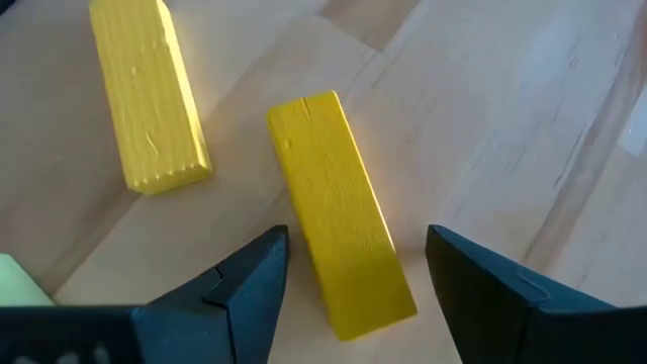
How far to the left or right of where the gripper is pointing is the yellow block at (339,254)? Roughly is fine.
Just about 8 millimeters left.
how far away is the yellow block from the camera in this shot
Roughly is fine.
Around 94 millimeters.
